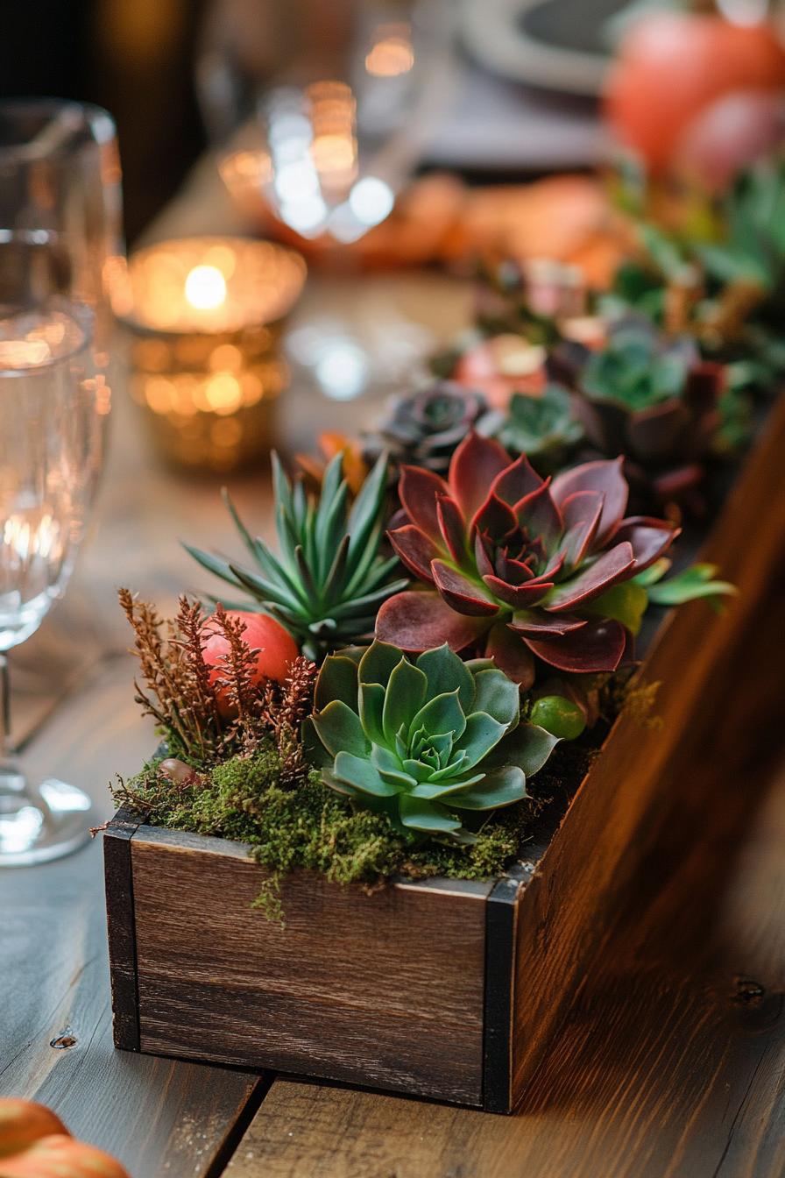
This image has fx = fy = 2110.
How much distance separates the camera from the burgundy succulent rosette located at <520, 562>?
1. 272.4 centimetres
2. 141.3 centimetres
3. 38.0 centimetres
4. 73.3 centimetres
4
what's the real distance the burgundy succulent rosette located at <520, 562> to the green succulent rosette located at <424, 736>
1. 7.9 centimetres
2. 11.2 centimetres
1
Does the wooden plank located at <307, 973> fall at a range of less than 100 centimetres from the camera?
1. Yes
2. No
1
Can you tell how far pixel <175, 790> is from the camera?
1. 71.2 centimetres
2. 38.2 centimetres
1
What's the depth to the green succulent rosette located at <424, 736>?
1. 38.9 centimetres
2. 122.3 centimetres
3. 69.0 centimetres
3
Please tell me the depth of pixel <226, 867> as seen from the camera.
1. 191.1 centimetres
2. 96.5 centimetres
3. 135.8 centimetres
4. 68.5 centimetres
4
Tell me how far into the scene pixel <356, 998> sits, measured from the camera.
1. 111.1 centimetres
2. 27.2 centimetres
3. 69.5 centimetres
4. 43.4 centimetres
3
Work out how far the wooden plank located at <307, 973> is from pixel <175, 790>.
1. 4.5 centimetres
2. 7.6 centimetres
2
